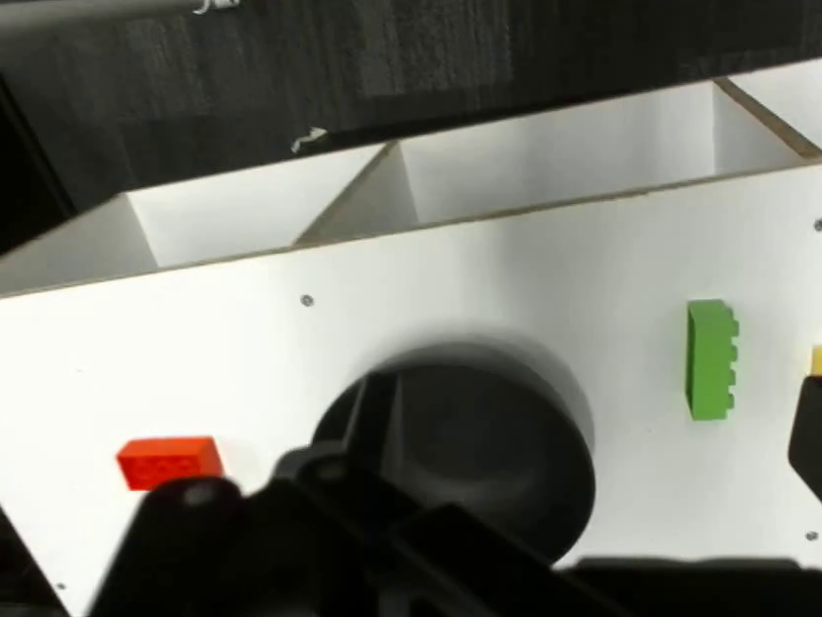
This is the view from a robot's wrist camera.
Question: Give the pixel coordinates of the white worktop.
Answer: (241, 367)

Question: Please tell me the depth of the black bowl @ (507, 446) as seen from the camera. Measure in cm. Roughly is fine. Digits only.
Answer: 47

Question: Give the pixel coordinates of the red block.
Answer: (170, 461)

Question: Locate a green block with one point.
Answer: (705, 362)

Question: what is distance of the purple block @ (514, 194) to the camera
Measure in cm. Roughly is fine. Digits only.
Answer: not visible

